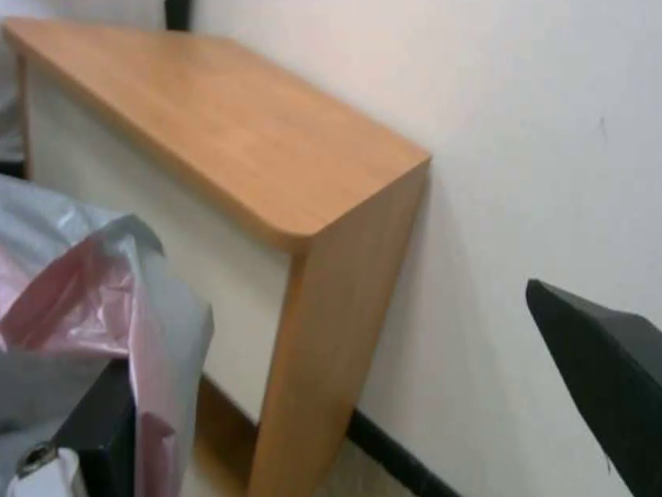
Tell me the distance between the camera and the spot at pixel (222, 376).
Approximately 38.0 cm.
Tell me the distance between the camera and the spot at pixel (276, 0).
Approximately 60.2 cm.
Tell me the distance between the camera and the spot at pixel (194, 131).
Approximately 34.8 cm.
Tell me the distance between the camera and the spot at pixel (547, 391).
Approximately 53.4 cm.
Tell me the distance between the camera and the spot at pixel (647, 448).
Approximately 7.8 cm.
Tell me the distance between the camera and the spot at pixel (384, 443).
Approximately 70.0 cm.
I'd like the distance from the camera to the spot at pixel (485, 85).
Approximately 48.5 cm.
